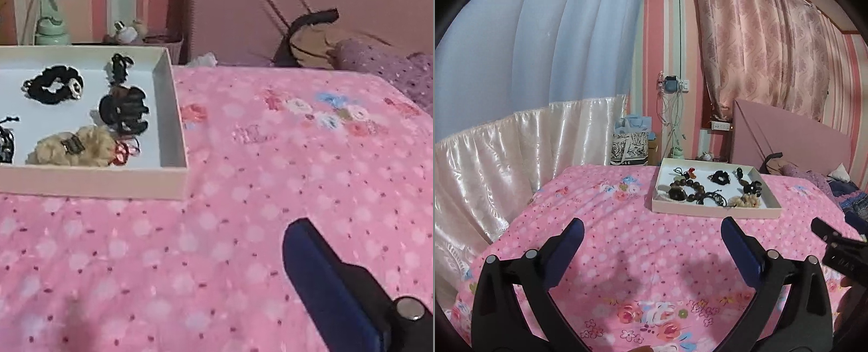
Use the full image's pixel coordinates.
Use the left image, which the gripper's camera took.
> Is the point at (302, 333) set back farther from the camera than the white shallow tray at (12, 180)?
No.
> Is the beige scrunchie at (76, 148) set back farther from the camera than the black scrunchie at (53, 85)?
No.
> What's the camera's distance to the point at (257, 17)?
113.2 centimetres from the camera.
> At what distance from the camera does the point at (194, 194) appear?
Around 35.2 centimetres.
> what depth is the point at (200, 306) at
I'd estimate 26.7 centimetres.
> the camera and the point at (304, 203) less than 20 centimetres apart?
No.
